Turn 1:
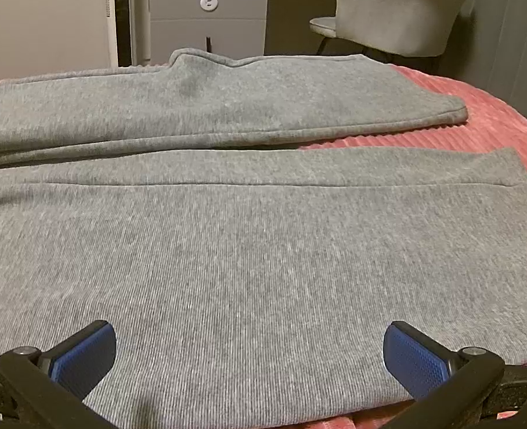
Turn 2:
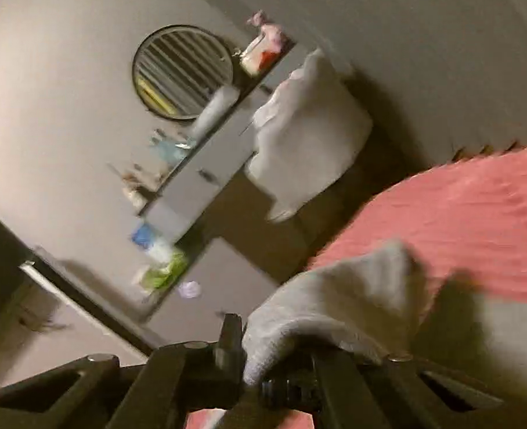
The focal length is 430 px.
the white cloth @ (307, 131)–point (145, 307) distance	904 millimetres
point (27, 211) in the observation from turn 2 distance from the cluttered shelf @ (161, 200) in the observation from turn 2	716 millimetres
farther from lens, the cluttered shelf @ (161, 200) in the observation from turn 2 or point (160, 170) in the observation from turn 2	Point (160, 170) in the observation from turn 2
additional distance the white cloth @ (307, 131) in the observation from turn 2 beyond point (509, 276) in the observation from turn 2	1041 millimetres
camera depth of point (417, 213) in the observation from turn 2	483 millimetres
